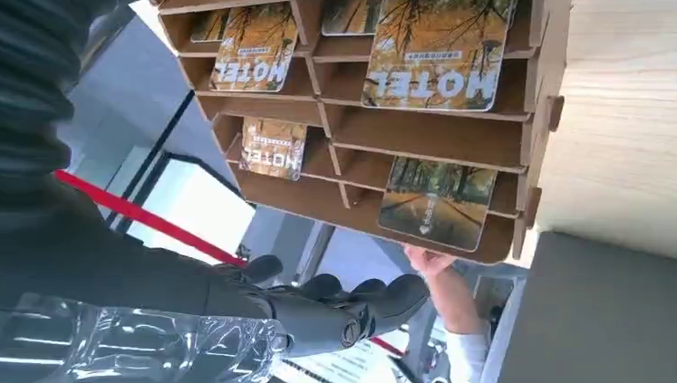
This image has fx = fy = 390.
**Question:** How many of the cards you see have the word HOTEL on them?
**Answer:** Three cards

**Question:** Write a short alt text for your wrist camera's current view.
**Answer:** A robot hand near a slotted rack holding cards with autumn tree pictures, with a person's hand behind it.

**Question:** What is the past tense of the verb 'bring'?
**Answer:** Brought

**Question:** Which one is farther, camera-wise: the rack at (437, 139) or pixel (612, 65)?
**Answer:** Pixel (612, 65)

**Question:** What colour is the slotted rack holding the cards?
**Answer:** The rack is brown.

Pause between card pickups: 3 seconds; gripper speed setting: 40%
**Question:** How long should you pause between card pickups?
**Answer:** 3 seconds

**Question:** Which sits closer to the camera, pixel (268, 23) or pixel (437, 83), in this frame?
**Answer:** Pixel (437, 83)

